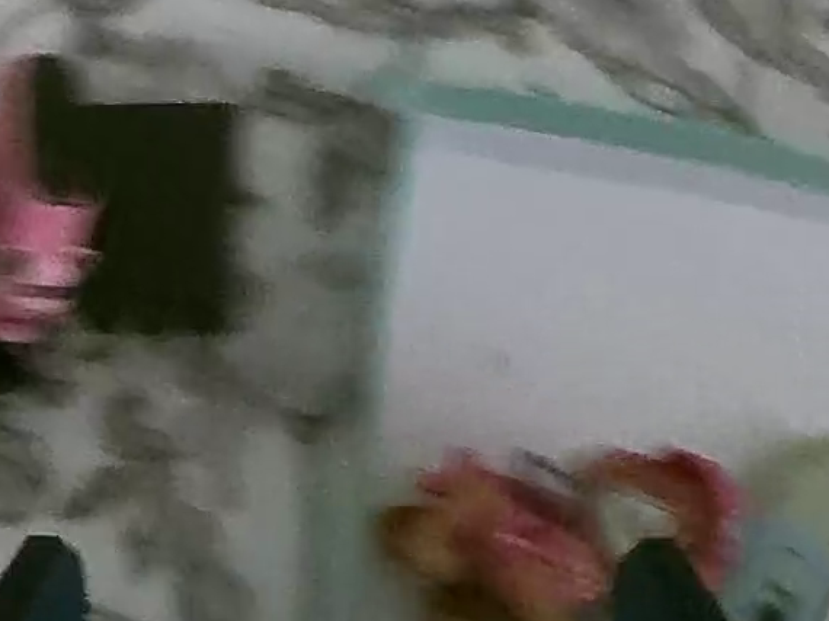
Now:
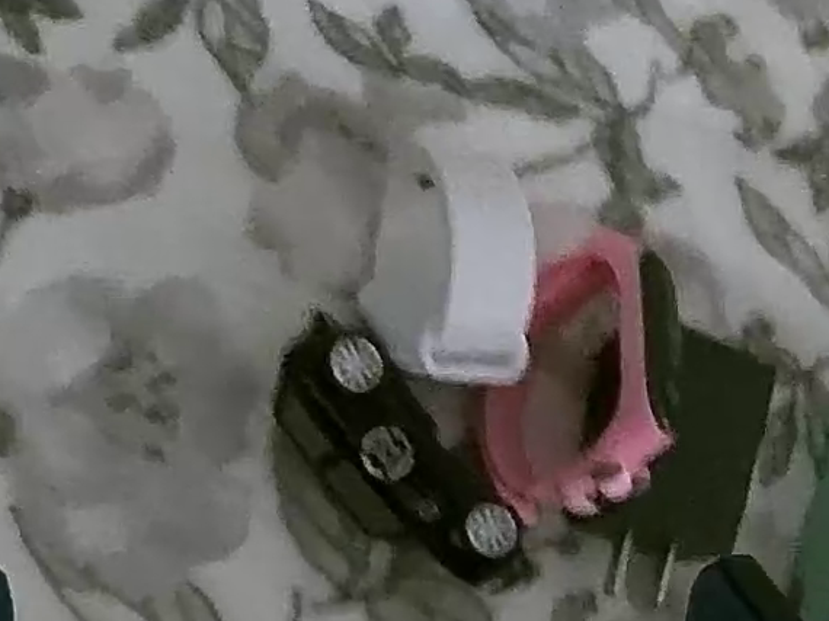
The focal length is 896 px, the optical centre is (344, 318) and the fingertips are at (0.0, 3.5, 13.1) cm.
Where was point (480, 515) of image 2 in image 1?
out of view
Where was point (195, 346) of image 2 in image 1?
out of view
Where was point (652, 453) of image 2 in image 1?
[77, 231]
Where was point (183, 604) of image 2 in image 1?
out of view
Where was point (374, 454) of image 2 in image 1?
out of view
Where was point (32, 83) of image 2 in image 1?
out of view
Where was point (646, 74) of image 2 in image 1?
out of view
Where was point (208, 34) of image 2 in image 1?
out of view
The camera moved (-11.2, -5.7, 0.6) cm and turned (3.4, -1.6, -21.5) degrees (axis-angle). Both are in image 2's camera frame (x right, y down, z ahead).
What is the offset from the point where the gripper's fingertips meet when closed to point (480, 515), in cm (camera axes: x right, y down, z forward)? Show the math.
Match in image 1: out of view, so can't triangulate
Depth ≈ 17.5 cm
Right of the camera ≈ 2.7 cm
Down from the camera ≈ 4.0 cm
From the fingertips = (right, down, depth) - fingertips = (2.7, 4.0, 17.5) - (0.0, 3.5, 13.1) = (2.7, 0.5, 4.4) cm
Would closing now pinch that exact spot? no
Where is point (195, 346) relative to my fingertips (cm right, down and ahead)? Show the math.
Match in image 1: out of view, so can't triangulate
Depth ≈ 20.6 cm
Right of the camera = (x - centre x) · depth / focal length = (195 - 344) · 20.6 / 896 = -3.4 cm
Down from the camera = (y - centre y) · depth / focal length = (346 - 318) · 20.6 / 896 = 0.6 cm
From the fingertips = (right, down, depth) - fingertips = (-3.4, 0.6, 20.6) - (0.0, 3.5, 13.1) = (-3.4, -2.9, 7.5) cm
Would closing now pinch that exact spot? no
